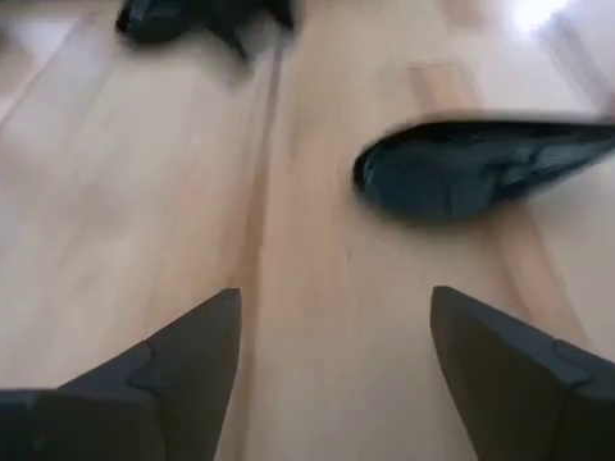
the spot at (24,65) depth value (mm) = 237
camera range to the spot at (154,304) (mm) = 131
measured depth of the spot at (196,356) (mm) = 70
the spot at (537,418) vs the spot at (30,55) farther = spot at (30,55)
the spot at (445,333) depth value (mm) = 98
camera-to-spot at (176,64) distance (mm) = 224
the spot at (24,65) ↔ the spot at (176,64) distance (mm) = 94
